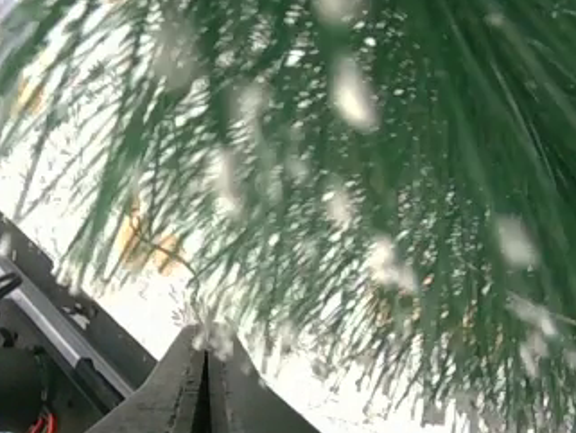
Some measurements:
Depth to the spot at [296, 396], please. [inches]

14.1

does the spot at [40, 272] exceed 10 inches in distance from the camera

yes

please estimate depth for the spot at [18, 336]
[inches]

21.7

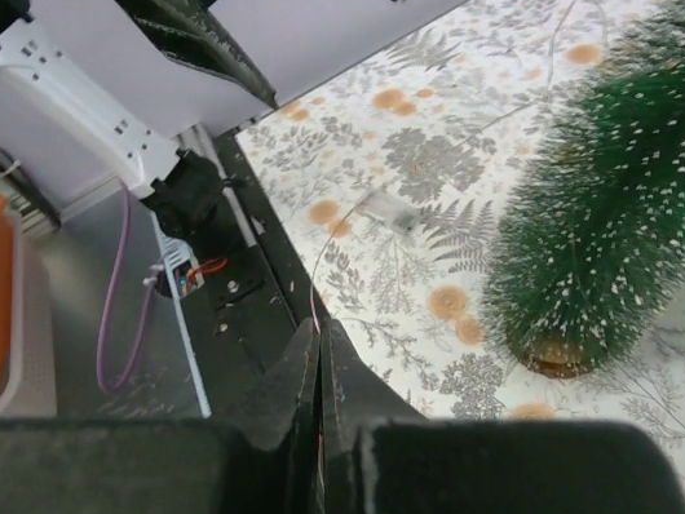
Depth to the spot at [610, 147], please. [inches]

9.4

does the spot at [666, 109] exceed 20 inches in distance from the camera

no

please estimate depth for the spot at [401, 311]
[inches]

21.2

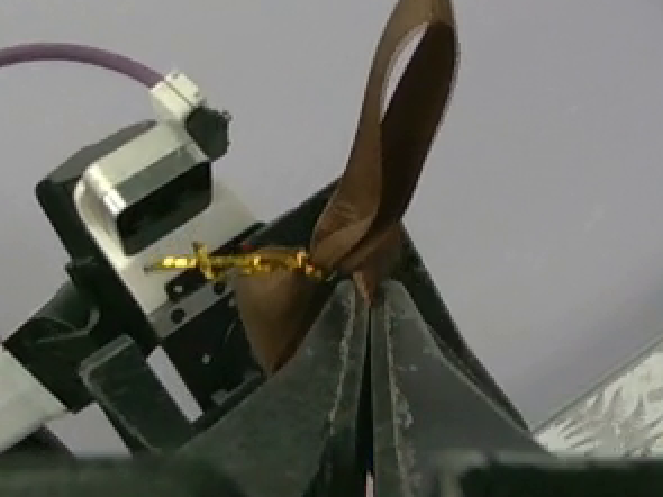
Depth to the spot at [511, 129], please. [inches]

38.1

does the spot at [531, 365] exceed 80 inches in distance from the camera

no

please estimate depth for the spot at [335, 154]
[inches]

35.9

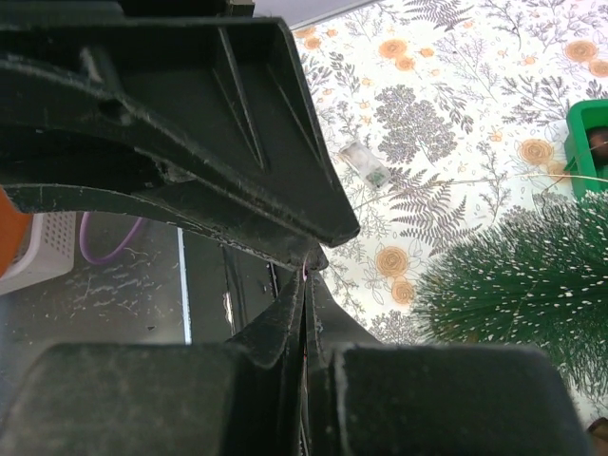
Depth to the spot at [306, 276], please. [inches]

5.2

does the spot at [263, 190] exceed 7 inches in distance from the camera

no

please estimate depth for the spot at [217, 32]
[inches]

4.6

